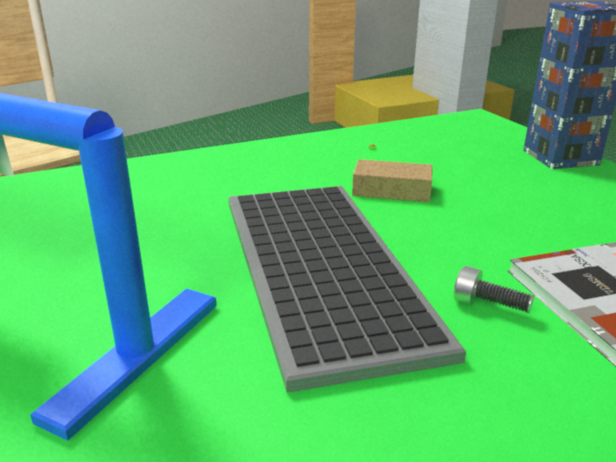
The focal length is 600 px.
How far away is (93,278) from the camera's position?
529 mm

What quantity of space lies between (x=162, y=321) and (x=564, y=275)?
1.101ft

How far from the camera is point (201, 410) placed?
38.7cm

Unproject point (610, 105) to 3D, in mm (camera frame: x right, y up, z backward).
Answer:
(368, 153, -735)

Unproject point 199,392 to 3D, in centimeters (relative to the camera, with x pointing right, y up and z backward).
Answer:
(-7.3, -10.9, -40.2)

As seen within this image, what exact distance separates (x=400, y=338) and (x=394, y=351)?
0.012m

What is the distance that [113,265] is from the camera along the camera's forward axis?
1.244ft

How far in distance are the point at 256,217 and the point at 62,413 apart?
28.4 cm

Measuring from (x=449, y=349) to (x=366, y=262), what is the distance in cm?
12.4

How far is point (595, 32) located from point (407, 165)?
260 millimetres

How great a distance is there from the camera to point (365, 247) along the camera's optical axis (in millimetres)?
546

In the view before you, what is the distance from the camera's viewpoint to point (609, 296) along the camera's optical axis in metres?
0.484

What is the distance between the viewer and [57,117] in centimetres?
35.0

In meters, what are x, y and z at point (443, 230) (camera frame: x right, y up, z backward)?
(0.138, 0.000, -0.612)

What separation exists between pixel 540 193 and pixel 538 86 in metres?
0.163

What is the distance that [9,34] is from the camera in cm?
172.1

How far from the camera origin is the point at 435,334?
43.2 cm

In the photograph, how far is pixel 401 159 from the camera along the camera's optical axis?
791mm
